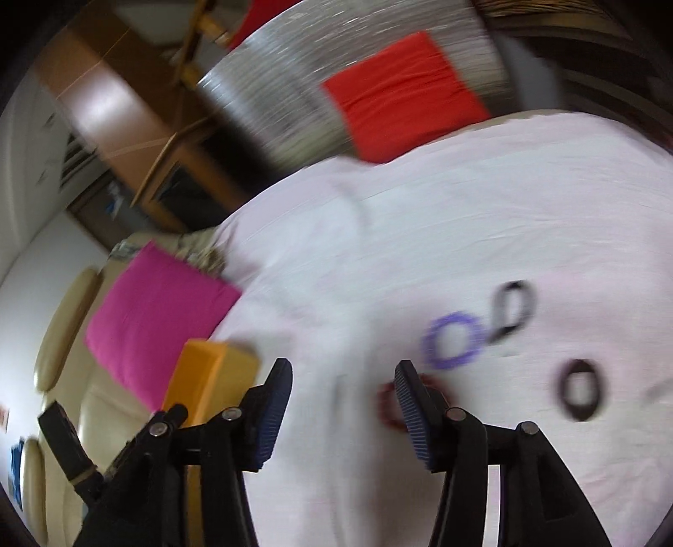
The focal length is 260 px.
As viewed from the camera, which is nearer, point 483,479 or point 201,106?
point 483,479

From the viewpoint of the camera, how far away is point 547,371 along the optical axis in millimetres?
151

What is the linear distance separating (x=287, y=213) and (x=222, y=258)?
0.231m

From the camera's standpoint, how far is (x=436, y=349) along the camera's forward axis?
0.745 feet

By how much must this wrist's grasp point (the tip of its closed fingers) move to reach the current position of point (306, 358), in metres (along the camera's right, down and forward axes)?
(-0.045, 0.044, 0.196)

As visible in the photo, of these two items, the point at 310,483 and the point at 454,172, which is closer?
the point at 310,483

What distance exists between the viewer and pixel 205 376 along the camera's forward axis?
0.446 meters

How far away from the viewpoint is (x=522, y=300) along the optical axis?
195 mm

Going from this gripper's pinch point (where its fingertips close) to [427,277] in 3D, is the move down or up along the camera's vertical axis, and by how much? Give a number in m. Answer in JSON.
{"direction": "up", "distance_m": 0.058}

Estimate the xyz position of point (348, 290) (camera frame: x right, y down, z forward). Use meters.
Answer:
(0.010, -0.007, 0.349)

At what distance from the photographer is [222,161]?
81.6cm

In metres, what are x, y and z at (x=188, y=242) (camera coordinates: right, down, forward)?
(-0.548, -0.196, 0.803)

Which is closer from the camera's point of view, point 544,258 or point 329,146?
point 544,258

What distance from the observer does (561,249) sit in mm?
188

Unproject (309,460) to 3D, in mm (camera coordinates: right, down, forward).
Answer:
(-32, 172, 230)

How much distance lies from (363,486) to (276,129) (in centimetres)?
107.9

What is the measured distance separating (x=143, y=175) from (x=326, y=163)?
800 mm

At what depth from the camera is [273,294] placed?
1.520ft

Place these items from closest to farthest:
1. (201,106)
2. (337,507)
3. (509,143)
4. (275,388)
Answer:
(275,388) < (337,507) < (509,143) < (201,106)

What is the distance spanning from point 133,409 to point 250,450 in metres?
0.721

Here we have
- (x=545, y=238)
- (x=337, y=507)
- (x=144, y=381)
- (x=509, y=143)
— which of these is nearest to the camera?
(x=337, y=507)

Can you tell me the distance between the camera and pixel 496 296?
21.3 cm

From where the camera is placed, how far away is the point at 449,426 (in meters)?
0.067

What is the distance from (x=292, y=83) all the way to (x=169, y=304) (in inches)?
32.39

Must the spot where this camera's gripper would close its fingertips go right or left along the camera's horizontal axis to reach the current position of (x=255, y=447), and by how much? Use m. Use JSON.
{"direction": "left", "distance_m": 0.027}

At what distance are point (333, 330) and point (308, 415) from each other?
11.0cm

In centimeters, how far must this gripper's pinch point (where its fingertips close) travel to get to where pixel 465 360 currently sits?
13.1
